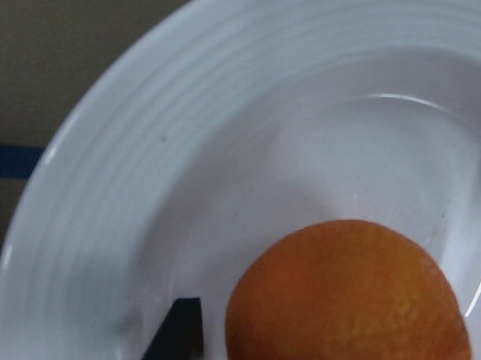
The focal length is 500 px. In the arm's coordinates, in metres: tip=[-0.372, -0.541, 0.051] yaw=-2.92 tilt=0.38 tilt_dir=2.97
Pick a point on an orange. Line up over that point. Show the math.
Orange: pixel (345, 307)
Spot straight below the gripper: (351, 310)
Gap right in the picture ≈ -0.006 m
Gap up in the picture ≈ 0.008 m
Picture right, in the arm's axes = (cos(yaw), sin(yaw)) = (cos(-2.92), sin(-2.92)) = (-0.976, -0.220)
Picture up, in the arm's axes = (-sin(yaw), cos(yaw)) = (0.220, -0.976)
Move = gap right × picture right + gap up × picture up = -0.006 × (-0.976, -0.220) + 0.008 × (0.220, -0.976) = (0.008, -0.006) m
Goal = tip + move = (-0.372, -0.541) + (0.008, -0.006) = (-0.364, -0.547) m
Length of the move = √(0.008² + (-0.006)²) = 0.010 m
Lined up before the move (within 0.02 m)? 0.010 < 0.02, so yes
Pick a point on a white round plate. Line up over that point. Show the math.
White round plate: pixel (412, 84)
Spot straight below the gripper: (351, 310)
Gap right in the picture ≈ 0.039 m
Gap up in the picture ≈ 0.065 m
Picture right, in the arm's axes = (cos(yaw), sin(yaw)) = (cos(-2.92), sin(-2.92)) = (-0.976, -0.220)
Picture up, in the arm's axes = (-sin(yaw), cos(yaw)) = (0.220, -0.976)
Move = gap right × picture right + gap up × picture up = 0.039 × (-0.976, -0.220) + 0.065 × (0.220, -0.976) = (-0.024, -0.072) m
Goal = tip + move = (-0.372, -0.541) + (-0.024, -0.072) = (-0.396, -0.613) m
Length of the move = √((-0.024)² + (-0.072)²) = 0.076 m
Lined up before the move (within 0.02 m)? 0.076 ≥ 0.02, so no
